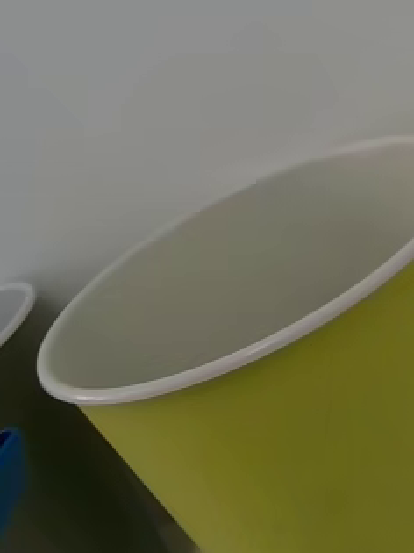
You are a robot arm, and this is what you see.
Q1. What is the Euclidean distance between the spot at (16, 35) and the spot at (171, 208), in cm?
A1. 13.0 cm

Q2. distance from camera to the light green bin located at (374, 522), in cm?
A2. 26.0 cm

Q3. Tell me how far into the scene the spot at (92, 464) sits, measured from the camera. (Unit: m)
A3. 0.408 m

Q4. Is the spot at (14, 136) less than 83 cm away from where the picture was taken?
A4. Yes

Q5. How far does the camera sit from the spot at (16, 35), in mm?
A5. 394 mm

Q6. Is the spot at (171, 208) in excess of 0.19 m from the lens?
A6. Yes

